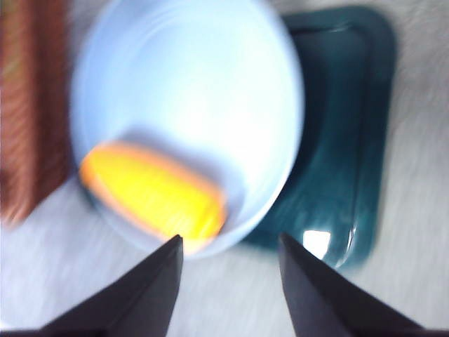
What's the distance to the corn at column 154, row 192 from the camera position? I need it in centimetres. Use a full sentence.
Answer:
From where the picture was taken, the corn at column 154, row 192 is about 22.0 cm away.
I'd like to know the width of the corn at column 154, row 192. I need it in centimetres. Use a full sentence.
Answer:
A gripper closing on the corn at column 154, row 192 needs an opening of about 5.9 cm.
